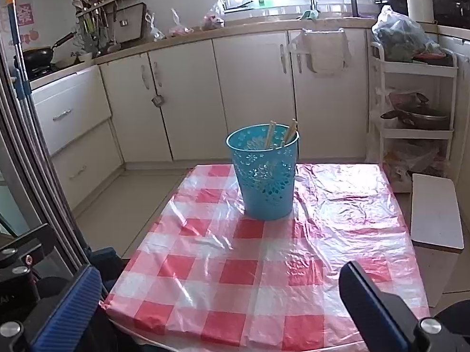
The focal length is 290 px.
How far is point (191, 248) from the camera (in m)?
0.538
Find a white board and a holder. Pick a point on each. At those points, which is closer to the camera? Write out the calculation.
White board: at (436, 215), depth ≈ 69.1 cm
Holder: at (262, 170), depth ≈ 51.0 cm
Comparison: 51.0 < 69.1
Closer to the camera: holder
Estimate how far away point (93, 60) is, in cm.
149.4
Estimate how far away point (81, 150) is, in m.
1.495
